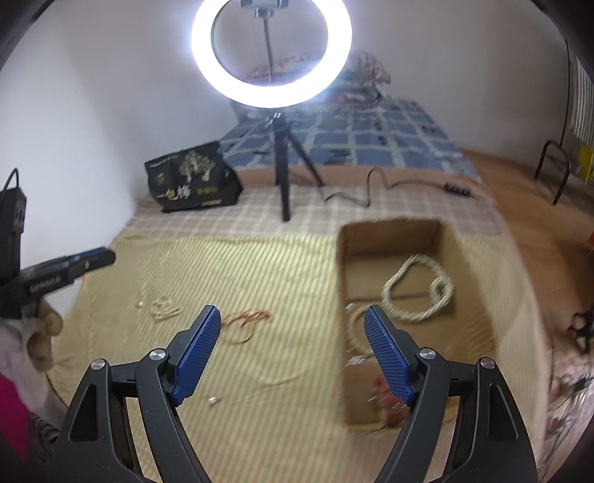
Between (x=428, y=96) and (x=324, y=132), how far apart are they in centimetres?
100.8

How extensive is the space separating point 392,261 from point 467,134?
1.627 meters

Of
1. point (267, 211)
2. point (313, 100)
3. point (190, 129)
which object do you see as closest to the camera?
point (267, 211)

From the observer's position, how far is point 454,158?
21.82 inches

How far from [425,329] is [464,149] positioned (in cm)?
169.0

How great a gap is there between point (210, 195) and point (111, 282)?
311 mm

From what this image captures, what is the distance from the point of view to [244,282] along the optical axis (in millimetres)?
348

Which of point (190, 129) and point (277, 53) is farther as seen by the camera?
point (277, 53)

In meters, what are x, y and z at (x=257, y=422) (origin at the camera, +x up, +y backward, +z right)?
(-0.203, -0.207, -0.040)

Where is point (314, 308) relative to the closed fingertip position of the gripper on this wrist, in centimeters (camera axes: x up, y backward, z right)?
(-4.6, -17.0, 2.9)

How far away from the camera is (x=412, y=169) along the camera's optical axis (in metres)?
0.495

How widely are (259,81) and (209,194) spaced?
274mm

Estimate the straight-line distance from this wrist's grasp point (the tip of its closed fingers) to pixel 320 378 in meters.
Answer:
0.161

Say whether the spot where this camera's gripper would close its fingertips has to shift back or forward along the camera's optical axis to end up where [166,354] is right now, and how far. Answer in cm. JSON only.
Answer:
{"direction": "back", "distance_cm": 6.2}

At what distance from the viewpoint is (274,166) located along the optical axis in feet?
2.012

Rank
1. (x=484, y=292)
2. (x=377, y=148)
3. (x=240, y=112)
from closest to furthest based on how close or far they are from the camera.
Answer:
(x=484, y=292)
(x=377, y=148)
(x=240, y=112)

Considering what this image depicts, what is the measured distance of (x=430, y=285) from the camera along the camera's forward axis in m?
0.279

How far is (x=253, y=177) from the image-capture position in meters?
0.576

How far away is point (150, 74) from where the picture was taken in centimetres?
48.9

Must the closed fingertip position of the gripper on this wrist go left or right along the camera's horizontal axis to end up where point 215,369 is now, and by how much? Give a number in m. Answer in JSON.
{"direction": "left", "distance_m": 0.101}

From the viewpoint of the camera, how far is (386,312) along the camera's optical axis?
0.272 meters

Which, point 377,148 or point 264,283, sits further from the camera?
point 377,148

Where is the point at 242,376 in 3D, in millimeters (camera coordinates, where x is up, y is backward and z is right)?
(-162, -249, -62)

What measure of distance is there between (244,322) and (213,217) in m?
0.276

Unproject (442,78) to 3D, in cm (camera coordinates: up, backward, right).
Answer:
(109.4, -93.6, 97.8)

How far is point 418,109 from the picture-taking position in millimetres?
957

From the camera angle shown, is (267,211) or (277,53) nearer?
(267,211)
